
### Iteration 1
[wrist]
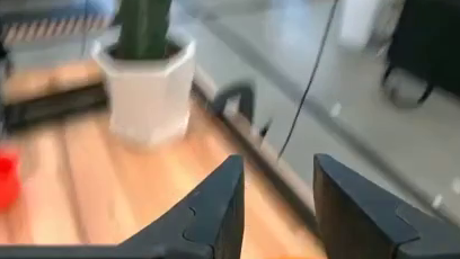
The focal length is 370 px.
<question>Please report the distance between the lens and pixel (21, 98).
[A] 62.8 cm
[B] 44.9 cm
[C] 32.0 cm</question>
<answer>A</answer>
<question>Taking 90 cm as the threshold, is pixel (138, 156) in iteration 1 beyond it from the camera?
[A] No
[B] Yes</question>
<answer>A</answer>
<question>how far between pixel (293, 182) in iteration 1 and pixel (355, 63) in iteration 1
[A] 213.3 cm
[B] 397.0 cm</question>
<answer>A</answer>

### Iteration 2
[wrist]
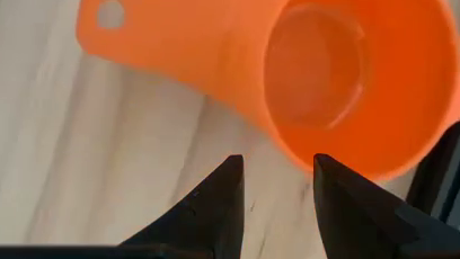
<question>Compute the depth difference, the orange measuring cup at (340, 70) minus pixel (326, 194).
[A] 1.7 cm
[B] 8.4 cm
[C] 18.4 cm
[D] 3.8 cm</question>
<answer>B</answer>
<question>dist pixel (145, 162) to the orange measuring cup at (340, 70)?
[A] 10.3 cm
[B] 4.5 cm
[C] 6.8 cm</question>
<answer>A</answer>
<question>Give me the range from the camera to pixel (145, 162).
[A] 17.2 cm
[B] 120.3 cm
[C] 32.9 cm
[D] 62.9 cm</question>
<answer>A</answer>
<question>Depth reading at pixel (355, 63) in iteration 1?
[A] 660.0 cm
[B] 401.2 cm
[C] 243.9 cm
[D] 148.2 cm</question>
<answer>C</answer>

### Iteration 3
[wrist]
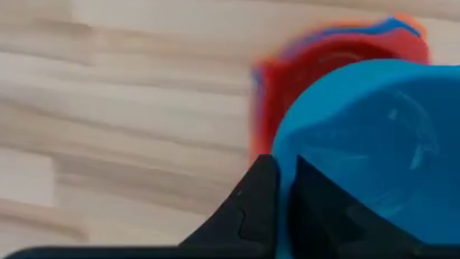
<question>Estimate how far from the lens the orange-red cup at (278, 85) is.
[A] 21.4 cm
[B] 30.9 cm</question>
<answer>A</answer>
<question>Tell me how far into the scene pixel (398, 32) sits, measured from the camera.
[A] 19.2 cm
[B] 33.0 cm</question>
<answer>A</answer>

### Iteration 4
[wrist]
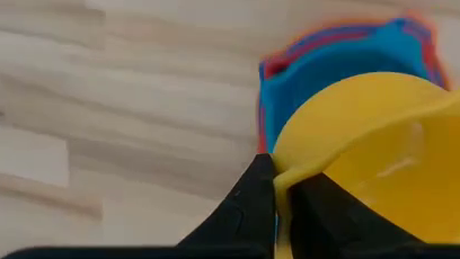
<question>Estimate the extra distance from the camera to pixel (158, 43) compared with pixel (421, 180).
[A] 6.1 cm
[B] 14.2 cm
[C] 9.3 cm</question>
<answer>C</answer>
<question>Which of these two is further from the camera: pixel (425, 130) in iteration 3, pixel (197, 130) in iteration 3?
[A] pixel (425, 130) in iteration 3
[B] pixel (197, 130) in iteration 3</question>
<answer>B</answer>

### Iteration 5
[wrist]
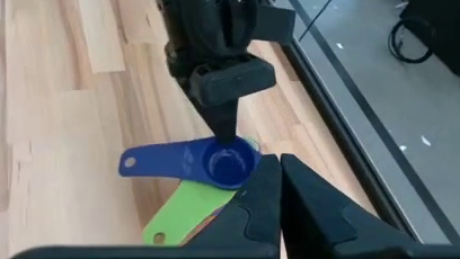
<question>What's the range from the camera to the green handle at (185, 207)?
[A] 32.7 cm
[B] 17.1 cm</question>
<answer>A</answer>

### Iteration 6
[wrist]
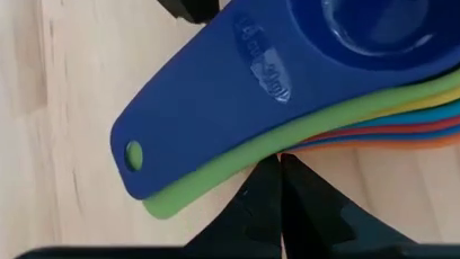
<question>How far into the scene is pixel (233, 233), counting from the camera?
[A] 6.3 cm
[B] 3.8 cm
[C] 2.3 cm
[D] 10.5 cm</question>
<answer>A</answer>
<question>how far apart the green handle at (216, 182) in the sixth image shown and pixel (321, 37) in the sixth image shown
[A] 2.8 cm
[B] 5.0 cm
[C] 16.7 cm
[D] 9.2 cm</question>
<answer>B</answer>
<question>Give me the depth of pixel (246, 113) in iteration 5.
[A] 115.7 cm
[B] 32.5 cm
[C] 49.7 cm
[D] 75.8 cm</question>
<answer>C</answer>
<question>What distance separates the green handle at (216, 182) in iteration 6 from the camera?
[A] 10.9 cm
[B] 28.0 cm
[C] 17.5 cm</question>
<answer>A</answer>
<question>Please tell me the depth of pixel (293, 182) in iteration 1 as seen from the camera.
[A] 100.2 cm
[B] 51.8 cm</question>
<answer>B</answer>
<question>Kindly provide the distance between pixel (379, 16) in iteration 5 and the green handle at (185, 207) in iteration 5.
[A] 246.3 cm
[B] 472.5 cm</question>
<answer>A</answer>
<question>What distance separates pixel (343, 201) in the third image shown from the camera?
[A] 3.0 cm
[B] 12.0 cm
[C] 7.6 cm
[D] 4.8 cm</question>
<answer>C</answer>
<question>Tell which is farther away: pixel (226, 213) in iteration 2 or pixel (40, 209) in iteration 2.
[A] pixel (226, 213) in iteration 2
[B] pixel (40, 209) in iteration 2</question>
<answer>B</answer>
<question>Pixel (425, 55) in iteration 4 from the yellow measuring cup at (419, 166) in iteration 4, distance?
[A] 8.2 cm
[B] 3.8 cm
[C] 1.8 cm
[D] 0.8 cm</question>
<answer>A</answer>
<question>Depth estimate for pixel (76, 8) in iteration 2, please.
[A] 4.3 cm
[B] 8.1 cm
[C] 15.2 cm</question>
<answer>C</answer>
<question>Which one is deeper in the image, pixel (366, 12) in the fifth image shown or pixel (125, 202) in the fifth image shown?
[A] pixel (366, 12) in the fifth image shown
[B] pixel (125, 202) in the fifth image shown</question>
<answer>A</answer>
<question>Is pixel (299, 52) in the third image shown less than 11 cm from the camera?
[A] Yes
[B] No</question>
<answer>B</answer>
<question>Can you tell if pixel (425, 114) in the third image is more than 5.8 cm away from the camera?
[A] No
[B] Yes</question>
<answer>B</answer>
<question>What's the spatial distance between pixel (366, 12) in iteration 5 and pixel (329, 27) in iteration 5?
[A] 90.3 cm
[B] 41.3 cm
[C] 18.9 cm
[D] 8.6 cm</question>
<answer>B</answer>
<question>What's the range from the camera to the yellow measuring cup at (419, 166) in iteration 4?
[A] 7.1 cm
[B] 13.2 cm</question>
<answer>B</answer>
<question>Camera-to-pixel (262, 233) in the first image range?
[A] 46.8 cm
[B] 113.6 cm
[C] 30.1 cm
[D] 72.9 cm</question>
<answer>A</answer>
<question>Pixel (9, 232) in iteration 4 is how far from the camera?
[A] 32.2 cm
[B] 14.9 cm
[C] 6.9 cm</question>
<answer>A</answer>
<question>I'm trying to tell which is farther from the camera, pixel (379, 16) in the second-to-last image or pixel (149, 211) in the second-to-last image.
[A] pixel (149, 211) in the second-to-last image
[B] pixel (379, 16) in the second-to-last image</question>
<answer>B</answer>
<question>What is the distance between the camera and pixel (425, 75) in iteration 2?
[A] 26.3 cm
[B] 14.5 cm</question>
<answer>B</answer>
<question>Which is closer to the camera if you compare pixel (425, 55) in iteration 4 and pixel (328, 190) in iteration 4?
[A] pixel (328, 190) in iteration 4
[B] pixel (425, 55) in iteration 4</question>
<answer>A</answer>
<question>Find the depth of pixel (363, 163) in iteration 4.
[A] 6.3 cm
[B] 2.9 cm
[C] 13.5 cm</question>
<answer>C</answer>
